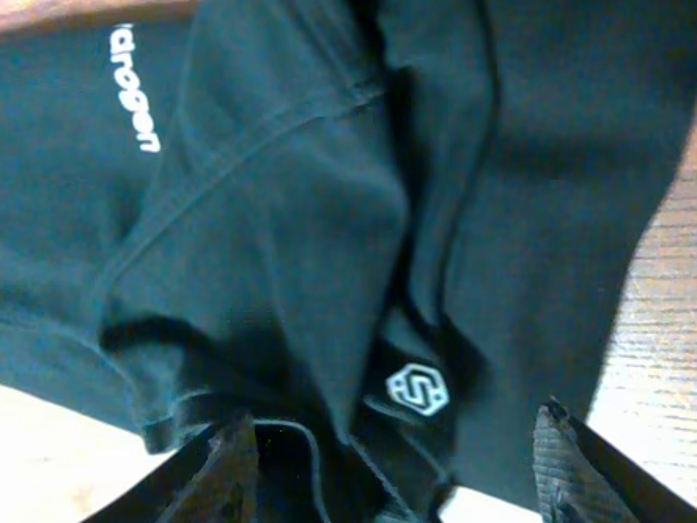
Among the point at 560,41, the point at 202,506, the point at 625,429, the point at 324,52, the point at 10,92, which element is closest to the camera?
the point at 202,506

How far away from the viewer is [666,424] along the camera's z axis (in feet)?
0.576

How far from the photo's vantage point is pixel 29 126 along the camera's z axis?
9.58 inches

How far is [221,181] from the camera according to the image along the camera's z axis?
201 millimetres

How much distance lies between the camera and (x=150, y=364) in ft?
0.793

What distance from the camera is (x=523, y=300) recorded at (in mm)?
174

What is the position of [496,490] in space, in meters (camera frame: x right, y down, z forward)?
(0.063, 0.098, 0.212)

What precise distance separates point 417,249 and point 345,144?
0.044 meters

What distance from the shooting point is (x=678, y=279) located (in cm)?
15.6

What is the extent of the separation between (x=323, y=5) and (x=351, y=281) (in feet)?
0.300

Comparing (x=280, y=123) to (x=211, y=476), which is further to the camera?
(x=280, y=123)

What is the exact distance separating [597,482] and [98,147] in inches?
9.20

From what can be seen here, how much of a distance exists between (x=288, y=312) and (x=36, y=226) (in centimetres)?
14.5

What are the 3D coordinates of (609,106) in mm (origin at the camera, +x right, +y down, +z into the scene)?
(76, -45, 142)

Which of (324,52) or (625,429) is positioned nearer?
(324,52)

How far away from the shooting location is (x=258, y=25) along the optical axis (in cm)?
17.0

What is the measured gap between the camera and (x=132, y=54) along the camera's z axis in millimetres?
205
